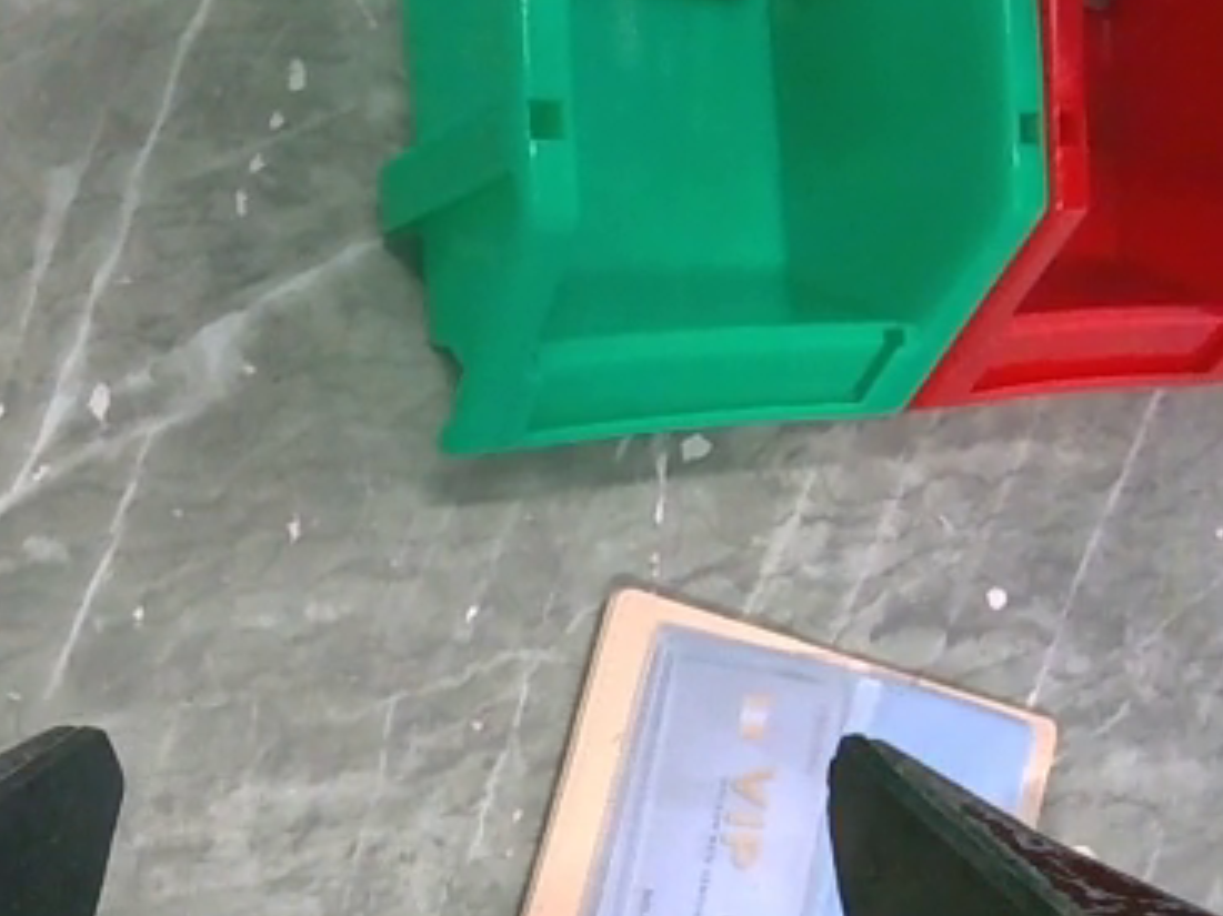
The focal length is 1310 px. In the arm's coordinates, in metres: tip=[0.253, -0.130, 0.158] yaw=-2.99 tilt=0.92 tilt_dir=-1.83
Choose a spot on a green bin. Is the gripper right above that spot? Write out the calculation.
Green bin: at (698, 208)
Where the gripper would land: (222, 655)
Gap right in the picture: about 0.119 m
Gap up in the picture: about 0.107 m
Picture right, in the arm's axes = (cos(yaw), sin(yaw)) = (cos(-2.99), sin(-2.99)) = (-0.989, -0.151)
Picture up, in the arm's axes = (-sin(yaw), cos(yaw)) = (0.151, -0.989)
Move = gap right * picture right + gap up * picture up = 0.119 * (-0.989, -0.151) + 0.107 * (0.151, -0.989) = (-0.102, -0.124) m
New position = tip + move = (0.253, -0.130) + (-0.102, -0.124) = (0.151, -0.254) m
Length of the move = sqrt((-0.102)^2 + (-0.124)^2) = 0.161 m
Lined up (within 0.02 m)? 0.161 >= 0.02, so no
